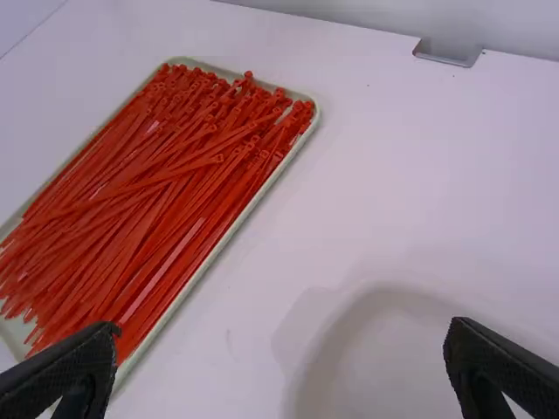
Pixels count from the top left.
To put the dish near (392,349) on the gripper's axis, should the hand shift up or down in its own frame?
down
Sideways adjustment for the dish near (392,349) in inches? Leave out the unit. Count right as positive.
3.1
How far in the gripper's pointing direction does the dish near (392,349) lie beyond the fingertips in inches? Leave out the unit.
4.2
